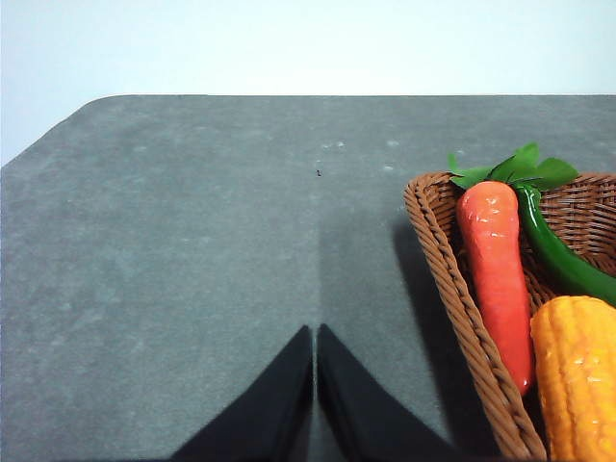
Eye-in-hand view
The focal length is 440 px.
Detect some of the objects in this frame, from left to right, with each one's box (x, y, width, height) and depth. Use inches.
- brown wicker basket: [404, 172, 212, 287], 13.4 in
- red carrot: [456, 181, 77, 214], 11.2 in
- green chili pepper: [512, 182, 104, 124], 11.2 in
- yellow corn cob: [531, 296, 85, 166], 8.2 in

